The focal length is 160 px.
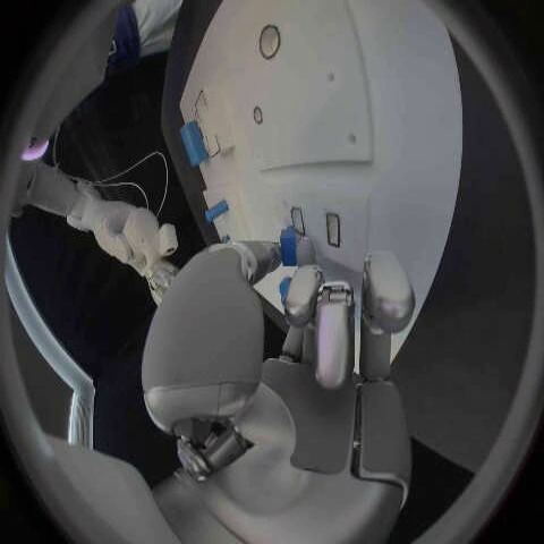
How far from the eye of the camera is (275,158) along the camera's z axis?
11.8cm

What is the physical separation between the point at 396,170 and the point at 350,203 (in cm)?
3.4

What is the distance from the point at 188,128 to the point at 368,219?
0.278 m

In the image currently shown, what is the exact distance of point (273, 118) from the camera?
0.097 meters

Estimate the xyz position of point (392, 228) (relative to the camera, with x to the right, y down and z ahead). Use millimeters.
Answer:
(77, -23, 81)

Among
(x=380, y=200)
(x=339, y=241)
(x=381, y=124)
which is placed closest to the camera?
(x=381, y=124)

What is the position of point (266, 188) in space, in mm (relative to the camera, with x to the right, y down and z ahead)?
(-8, -71, 152)

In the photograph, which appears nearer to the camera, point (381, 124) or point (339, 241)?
point (381, 124)

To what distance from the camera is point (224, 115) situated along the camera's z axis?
13.6cm

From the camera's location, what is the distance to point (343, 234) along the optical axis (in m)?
0.105

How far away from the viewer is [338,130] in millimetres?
70

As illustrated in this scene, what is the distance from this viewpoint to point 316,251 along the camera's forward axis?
0.136 metres

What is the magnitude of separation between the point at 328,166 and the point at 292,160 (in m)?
0.028

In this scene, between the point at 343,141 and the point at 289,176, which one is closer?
the point at 343,141

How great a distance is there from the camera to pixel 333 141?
7.6cm

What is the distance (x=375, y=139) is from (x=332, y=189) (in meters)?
0.039

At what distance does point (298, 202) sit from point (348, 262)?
0.058m

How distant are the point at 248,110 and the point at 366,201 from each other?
0.119 metres

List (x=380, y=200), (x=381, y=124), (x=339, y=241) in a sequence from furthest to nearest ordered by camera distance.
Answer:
(x=339, y=241)
(x=380, y=200)
(x=381, y=124)

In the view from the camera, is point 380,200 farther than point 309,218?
No

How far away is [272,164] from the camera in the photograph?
12.5 centimetres

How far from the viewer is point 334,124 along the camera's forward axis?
69 millimetres

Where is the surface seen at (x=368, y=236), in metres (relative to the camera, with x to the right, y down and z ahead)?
(0.068, -0.021, 0.097)
